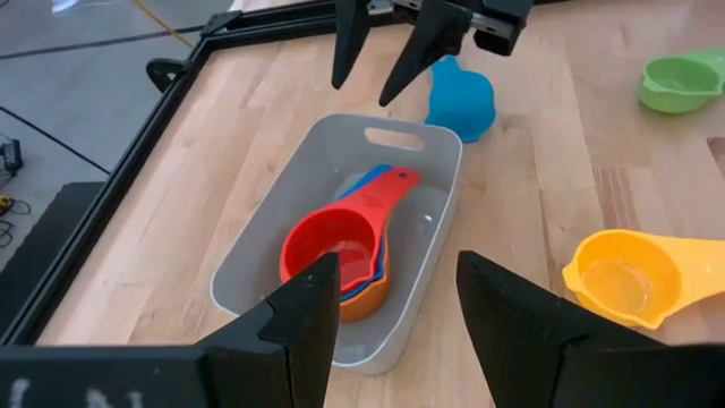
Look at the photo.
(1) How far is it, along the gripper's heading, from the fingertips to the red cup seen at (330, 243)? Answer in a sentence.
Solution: Ignoring sideways offset, the red cup seen at (330, 243) is ahead of the fingertips along the tool axis by 7.5 inches.
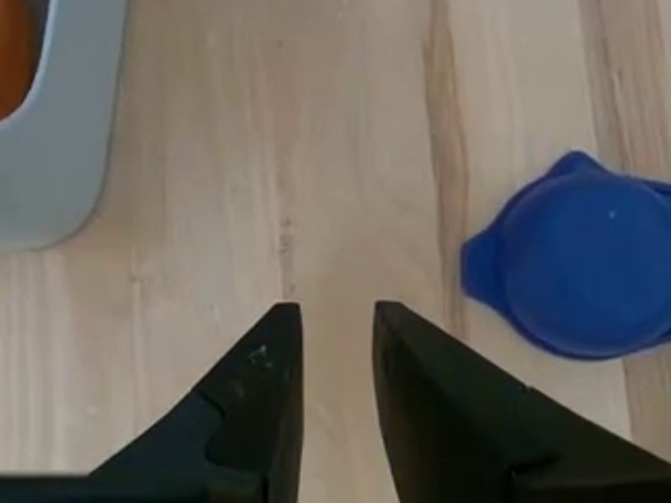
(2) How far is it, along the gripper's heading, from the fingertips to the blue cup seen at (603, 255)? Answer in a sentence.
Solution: Ignoring sideways offset, the blue cup seen at (603, 255) is ahead of the fingertips along the tool axis by 2.3 inches.
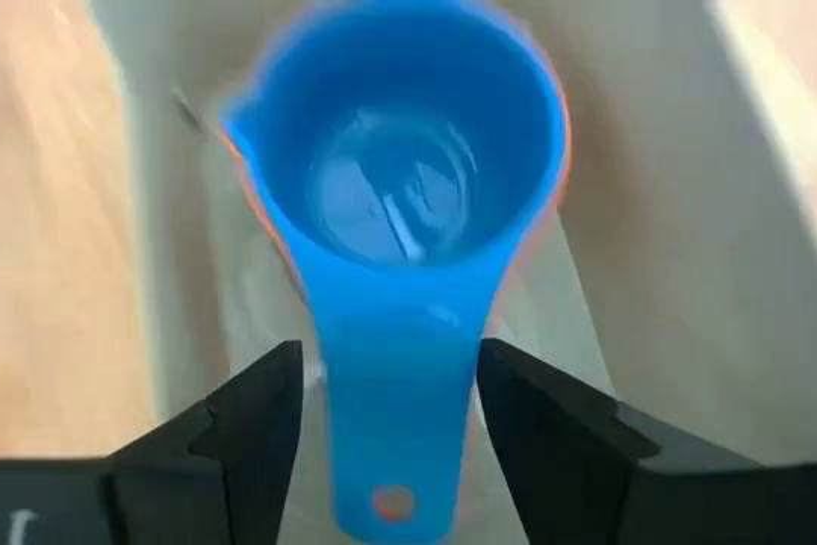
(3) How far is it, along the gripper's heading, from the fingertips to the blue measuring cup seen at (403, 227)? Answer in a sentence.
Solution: Ignoring sideways offset, the blue measuring cup seen at (403, 227) is ahead of the fingertips along the tool axis by 1.6 inches.
